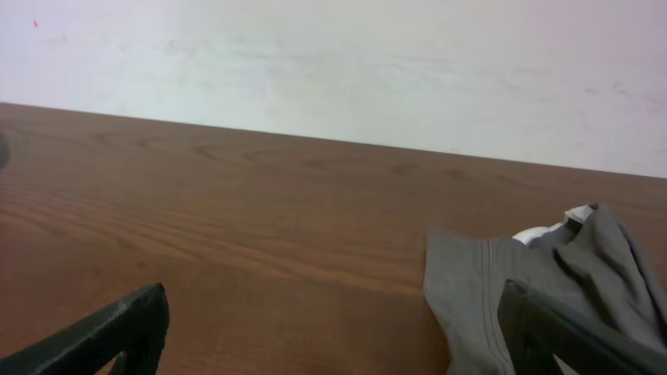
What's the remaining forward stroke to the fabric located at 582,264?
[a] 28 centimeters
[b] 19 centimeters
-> [b]
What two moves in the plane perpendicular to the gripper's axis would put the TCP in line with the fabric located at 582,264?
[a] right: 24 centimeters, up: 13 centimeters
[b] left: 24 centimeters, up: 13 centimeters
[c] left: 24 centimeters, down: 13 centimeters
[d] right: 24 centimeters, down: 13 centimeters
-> [d]
